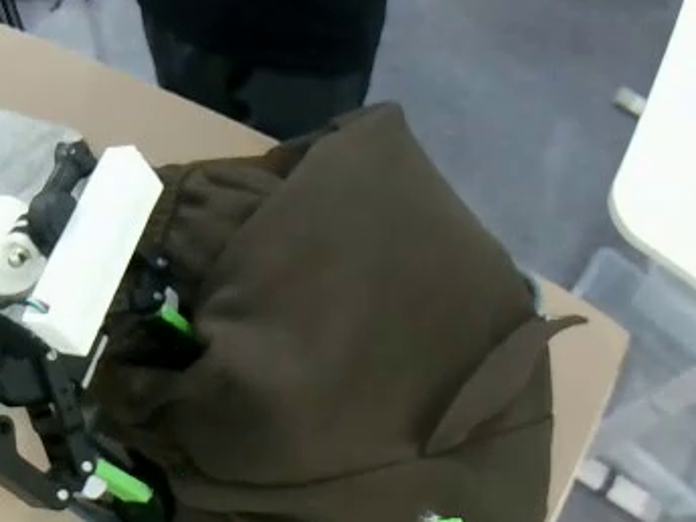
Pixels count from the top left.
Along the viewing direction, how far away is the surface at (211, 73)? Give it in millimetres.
Roughly 871 millimeters.
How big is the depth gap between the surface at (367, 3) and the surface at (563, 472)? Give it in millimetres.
Roughly 203 millimeters.
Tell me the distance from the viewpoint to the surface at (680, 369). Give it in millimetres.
Roughly 1619 millimeters.
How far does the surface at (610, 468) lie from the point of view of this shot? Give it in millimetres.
Roughly 1489 millimeters.
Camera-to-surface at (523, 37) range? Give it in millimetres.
Roughly 2037 millimeters.
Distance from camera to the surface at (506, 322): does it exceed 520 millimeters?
No.
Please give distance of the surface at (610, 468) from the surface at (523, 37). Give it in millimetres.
Roughly 1211 millimeters.
